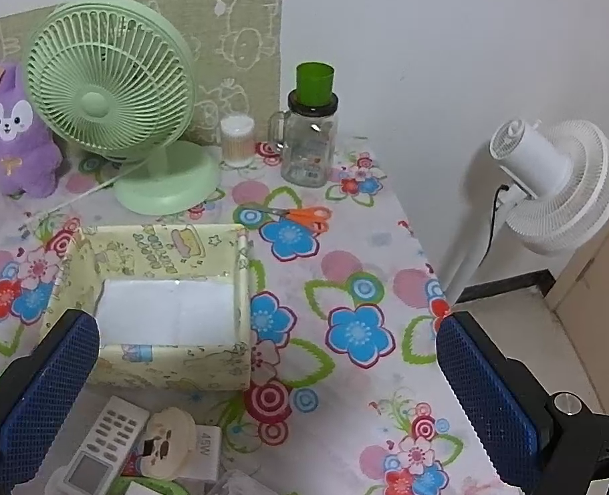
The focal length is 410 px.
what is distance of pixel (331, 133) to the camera 22.6 in
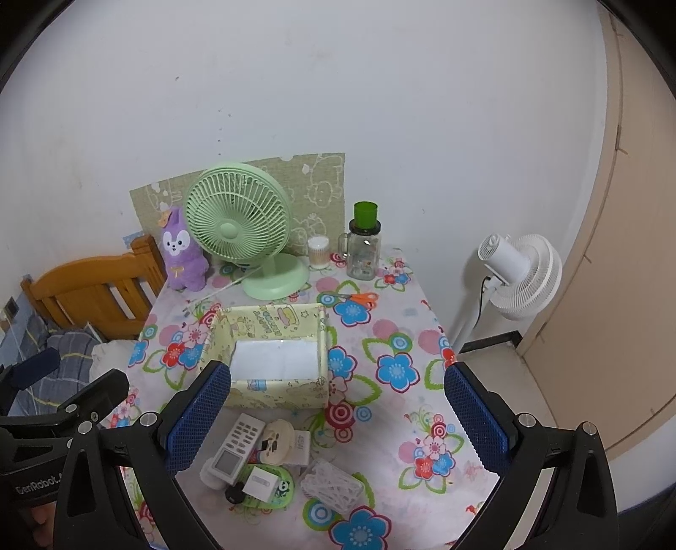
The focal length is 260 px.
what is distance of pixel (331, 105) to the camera 19.2 in
